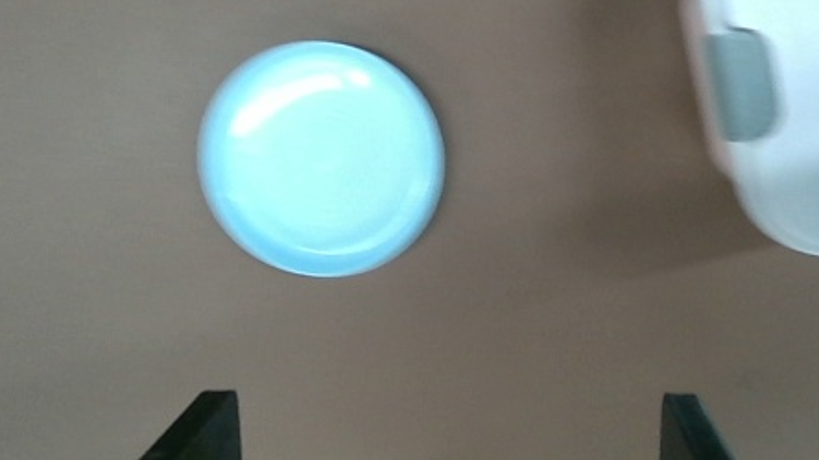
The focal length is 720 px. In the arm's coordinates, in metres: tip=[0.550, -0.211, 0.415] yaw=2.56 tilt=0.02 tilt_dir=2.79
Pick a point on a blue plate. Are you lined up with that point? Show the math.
Blue plate: pixel (323, 145)
Where the gripper would land: (470, 197)
Offset right in the image ≈ -0.116 m
Offset up in the image ≈ 0.046 m
Image right, in the arm's axes = (cos(yaw), sin(yaw)) = (cos(2.56), sin(2.56)) = (-0.836, 0.549)
Image up, in the arm's axes = (-sin(yaw), cos(yaw)) = (-0.549, -0.836)
Move = offset right × image right + offset up × image up = -0.116 × (-0.836, 0.549) + 0.046 × (-0.549, -0.836) = (0.072, -0.102) m
New position = tip + move = (0.550, -0.211) + (0.072, -0.102) = (0.622, -0.313) m
Distance to move = √(0.072² + (-0.102)²) = 0.125 m
Lined up (within 0.02 m)? 0.125 ≥ 0.02, so no
